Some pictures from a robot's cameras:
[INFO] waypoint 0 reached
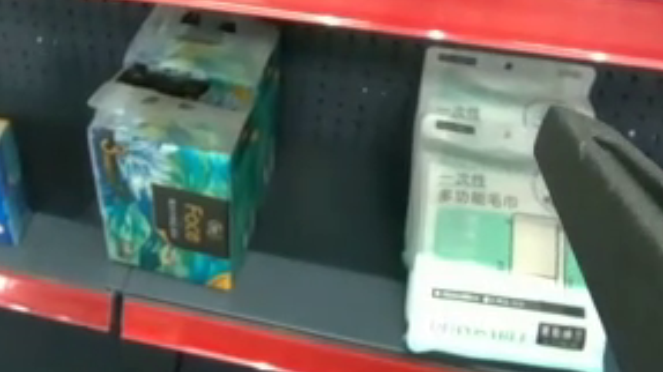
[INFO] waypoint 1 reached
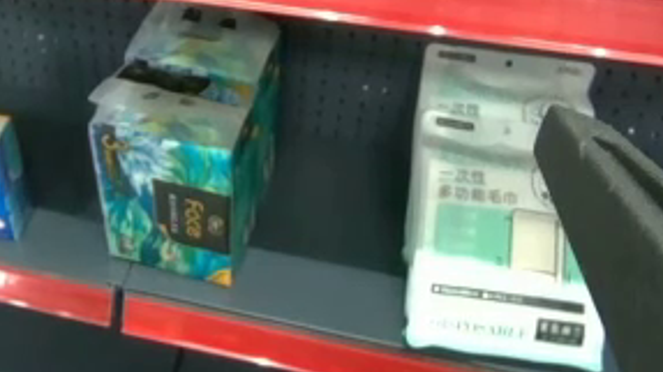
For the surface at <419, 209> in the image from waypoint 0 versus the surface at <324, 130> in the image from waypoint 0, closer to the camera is the surface at <419, 209> in the image from waypoint 0.
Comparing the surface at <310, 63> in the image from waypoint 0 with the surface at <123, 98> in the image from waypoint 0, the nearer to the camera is the surface at <123, 98> in the image from waypoint 0.
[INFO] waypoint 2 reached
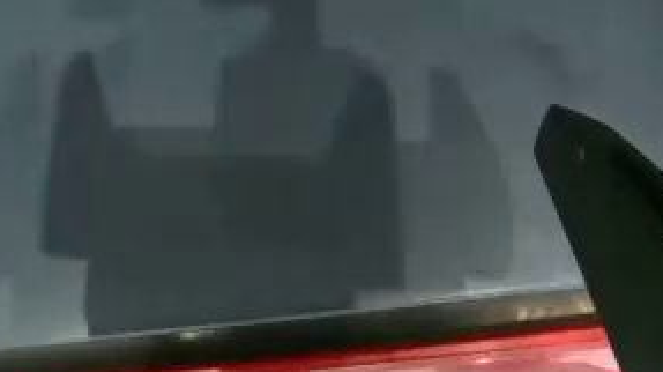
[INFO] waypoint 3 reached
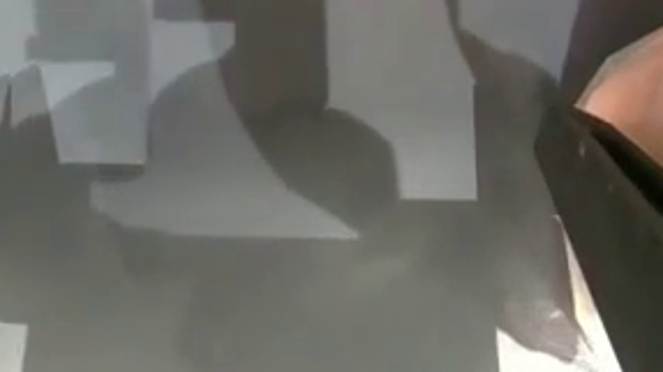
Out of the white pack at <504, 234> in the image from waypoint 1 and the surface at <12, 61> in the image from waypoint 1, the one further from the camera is the surface at <12, 61> in the image from waypoint 1.
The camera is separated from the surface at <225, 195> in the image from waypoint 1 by 0.652 metres.
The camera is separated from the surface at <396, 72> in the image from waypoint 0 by 0.836 metres.
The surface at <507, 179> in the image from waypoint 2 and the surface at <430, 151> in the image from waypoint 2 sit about 0.019 metres from each other.
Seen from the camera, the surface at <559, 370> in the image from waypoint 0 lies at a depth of 0.725 metres.
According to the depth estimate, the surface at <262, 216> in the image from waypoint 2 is 0.187 metres from the camera.
